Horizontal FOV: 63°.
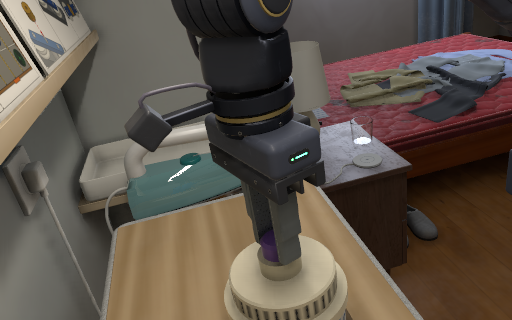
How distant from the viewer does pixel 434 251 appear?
178.7 centimetres

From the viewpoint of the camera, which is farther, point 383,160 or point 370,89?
point 370,89

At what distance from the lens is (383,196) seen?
1.401 metres

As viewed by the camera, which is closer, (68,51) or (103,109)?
(68,51)

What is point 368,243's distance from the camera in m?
1.470

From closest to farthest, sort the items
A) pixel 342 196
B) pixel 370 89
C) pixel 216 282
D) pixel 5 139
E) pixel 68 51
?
pixel 5 139
pixel 216 282
pixel 68 51
pixel 342 196
pixel 370 89

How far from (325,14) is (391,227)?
9.717ft

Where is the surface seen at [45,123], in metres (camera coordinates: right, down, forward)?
(-0.408, -0.071, 0.810)

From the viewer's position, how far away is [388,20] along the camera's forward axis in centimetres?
410.7

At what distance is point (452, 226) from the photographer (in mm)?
1913

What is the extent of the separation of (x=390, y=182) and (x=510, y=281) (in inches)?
26.41

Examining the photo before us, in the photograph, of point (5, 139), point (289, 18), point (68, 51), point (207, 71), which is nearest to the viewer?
point (207, 71)

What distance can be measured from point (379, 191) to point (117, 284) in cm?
100.5

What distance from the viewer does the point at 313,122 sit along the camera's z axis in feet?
5.039

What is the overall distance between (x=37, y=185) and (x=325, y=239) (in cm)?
43.6

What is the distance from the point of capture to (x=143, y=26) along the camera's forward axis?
37.67 inches

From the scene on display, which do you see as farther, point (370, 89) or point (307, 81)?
point (370, 89)

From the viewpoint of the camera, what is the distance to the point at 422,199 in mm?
2137

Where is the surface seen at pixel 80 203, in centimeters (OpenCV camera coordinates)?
(-37.1, 9.2, 88.5)

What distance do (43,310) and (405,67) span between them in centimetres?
267.8

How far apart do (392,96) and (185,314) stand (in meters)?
2.156

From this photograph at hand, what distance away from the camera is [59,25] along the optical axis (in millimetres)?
679

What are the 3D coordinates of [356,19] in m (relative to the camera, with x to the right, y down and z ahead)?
(0.968, -1.354, 4.031)
